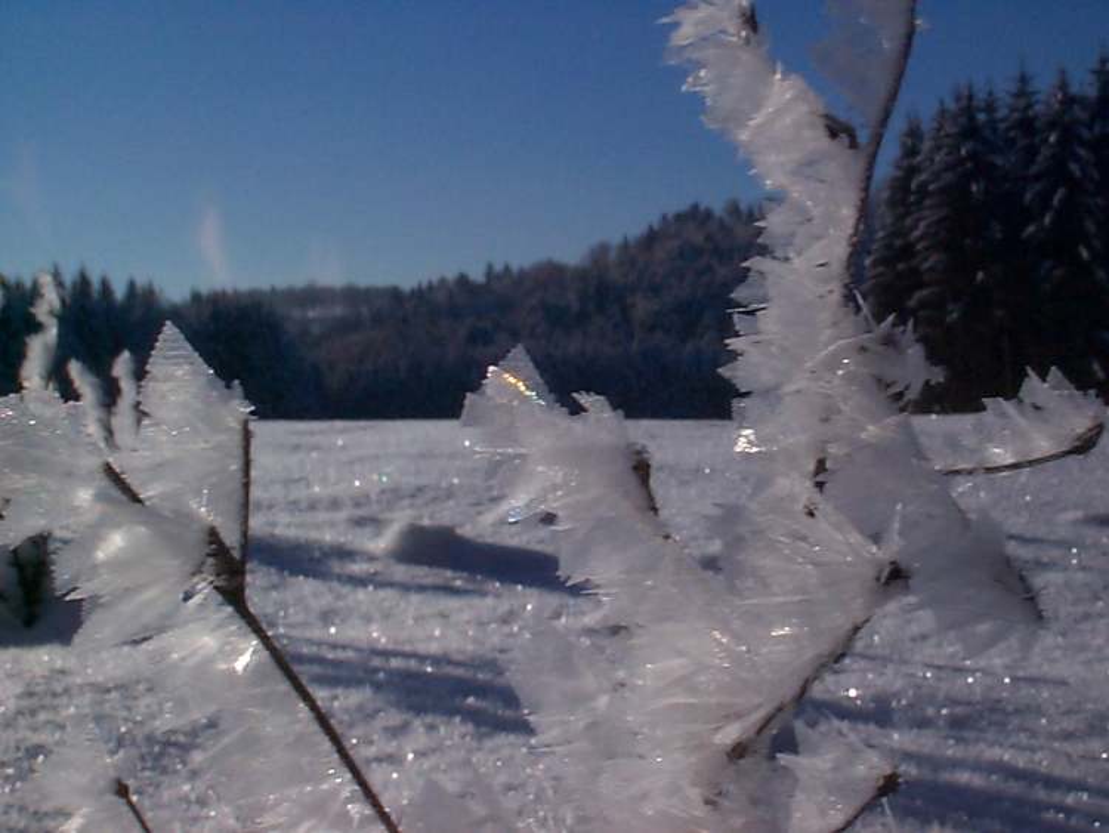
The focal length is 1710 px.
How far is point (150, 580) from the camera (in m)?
0.23
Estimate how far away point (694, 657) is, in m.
0.23
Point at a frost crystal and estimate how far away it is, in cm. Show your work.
Pixel: (190, 440)
Opposite edges: (166, 324), (228, 543)
Span in the image = sqrt((228 - 166)^2 + (543 - 324)^2) = 228 px
Actual span: about 3.2 cm
Depth = focal length * actual span / span in the image = 1710 * 3.2 / 228 = 24.0 cm
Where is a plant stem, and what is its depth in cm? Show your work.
Pixel: (244, 494)
Opposite edges: (243, 570), (247, 417)
Span in the image = sqrt((247 - 243)^2 + (570 - 417)^2) = 153 px
Actual span: about 2.1 cm
Depth = focal length * actual span / span in the image = 1710 * 2.1 / 153 = 23.5 cm
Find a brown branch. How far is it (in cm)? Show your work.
Pixel: (833, 657)
Opposite edges: (737, 759), (904, 568)
Span in the image = sqrt((904 - 737)^2 + (759 - 568)^2) = 254 px
Actual span: about 3.2 cm
Depth = focal length * actual span / span in the image = 1710 * 3.2 / 254 = 21.5 cm
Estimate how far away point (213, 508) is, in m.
0.24
